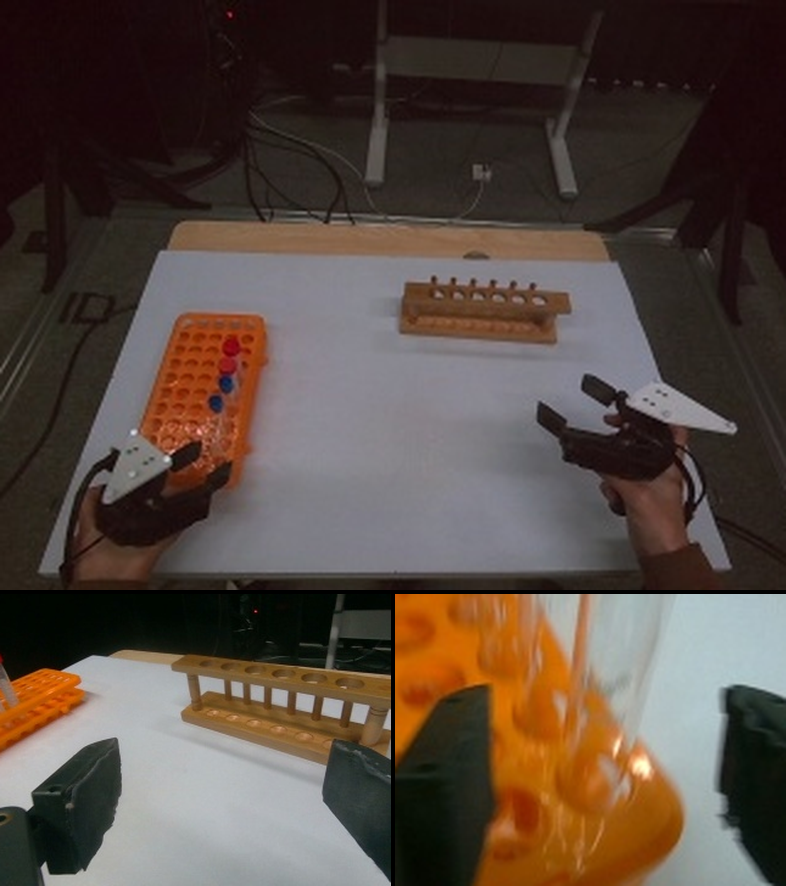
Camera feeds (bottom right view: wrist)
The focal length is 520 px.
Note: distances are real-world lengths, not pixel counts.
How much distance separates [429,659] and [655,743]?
0.09 meters

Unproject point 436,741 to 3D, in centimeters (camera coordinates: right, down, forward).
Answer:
(-2.4, 0.0, 8.0)

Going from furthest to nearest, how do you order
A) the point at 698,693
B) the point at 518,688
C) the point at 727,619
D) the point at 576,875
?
the point at 727,619, the point at 698,693, the point at 518,688, the point at 576,875

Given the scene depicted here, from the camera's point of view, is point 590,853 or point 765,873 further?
point 590,853

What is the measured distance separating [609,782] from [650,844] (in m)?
0.02

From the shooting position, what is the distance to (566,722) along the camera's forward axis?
0.426ft

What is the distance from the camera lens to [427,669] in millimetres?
140

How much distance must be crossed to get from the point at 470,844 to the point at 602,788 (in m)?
0.05

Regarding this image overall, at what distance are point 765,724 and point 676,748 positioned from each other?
105 millimetres

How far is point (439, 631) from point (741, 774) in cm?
9.6

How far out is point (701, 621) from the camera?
0.778 ft

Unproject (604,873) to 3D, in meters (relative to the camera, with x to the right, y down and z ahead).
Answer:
(0.003, 0.029, 0.115)

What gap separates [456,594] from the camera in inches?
6.18

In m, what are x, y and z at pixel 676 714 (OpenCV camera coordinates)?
(0.033, -0.010, 0.203)

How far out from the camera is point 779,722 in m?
0.09

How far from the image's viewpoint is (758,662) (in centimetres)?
22.6

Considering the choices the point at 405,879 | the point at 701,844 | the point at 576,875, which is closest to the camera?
the point at 405,879

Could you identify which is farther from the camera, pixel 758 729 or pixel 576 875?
pixel 576 875

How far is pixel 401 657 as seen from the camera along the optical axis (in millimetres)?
140

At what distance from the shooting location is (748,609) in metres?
0.25

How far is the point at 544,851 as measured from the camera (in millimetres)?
114
